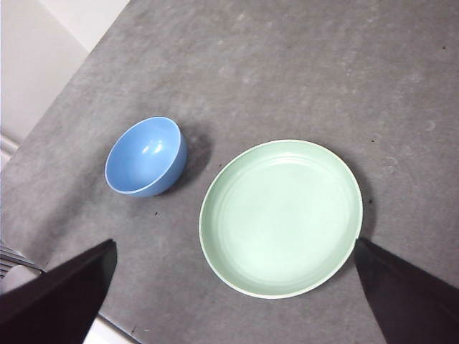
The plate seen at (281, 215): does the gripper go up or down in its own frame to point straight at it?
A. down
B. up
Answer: A.
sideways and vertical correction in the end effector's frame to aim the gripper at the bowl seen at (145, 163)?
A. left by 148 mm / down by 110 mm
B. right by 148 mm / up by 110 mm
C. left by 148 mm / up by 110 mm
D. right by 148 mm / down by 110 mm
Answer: A.
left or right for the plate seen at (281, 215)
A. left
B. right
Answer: B.
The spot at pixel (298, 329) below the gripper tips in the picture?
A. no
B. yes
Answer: B.
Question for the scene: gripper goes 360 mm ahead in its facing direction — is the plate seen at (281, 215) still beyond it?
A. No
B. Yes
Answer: A.
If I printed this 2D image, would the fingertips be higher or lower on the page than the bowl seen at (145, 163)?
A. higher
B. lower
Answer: B.
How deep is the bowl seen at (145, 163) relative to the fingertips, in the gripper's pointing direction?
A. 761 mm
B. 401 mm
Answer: B.
